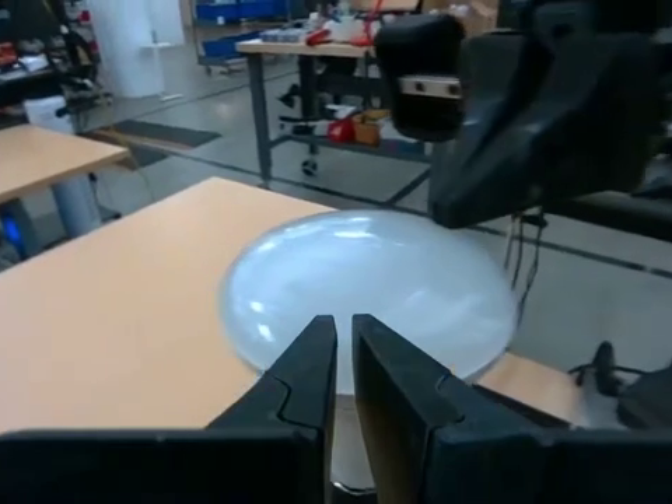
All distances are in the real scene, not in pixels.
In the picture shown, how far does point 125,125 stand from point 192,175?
59.34 inches

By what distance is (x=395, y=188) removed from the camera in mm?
2694

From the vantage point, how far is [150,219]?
106.1cm

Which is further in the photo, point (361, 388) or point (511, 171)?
point (511, 171)

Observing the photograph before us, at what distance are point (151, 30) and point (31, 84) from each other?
265.9cm

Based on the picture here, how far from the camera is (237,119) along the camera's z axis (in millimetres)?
3947

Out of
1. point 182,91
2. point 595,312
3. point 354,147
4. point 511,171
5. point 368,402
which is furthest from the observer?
point 182,91

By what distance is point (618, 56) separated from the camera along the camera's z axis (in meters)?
0.165

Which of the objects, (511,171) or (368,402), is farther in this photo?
(511,171)

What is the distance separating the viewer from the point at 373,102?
254.7cm

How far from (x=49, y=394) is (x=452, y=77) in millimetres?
680

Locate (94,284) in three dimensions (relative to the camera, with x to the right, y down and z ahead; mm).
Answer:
(-466, 63, 838)

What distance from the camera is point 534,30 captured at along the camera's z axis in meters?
0.197

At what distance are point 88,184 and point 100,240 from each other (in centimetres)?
111.6

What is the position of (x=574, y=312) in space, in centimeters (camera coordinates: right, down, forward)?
(89.5, 23.0, 177.0)

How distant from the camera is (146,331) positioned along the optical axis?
0.725m

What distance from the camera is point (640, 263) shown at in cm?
204.5

